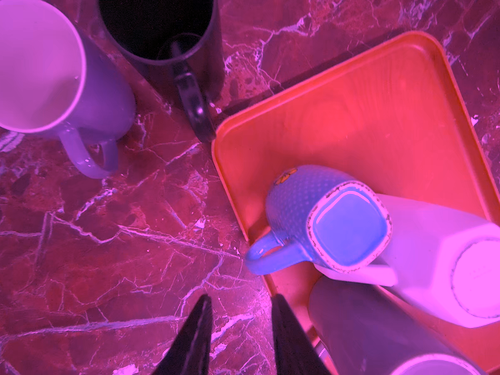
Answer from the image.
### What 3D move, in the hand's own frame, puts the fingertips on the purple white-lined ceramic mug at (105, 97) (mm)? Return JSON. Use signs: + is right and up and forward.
{"right_mm": -108, "up_mm": 71, "forward_mm": 123}

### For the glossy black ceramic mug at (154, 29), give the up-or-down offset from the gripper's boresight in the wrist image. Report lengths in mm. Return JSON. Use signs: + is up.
{"up_mm": 123}

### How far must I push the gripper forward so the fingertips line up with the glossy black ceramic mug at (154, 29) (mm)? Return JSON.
{"answer_mm": 180}

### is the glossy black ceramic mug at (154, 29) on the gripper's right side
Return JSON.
{"answer": false}

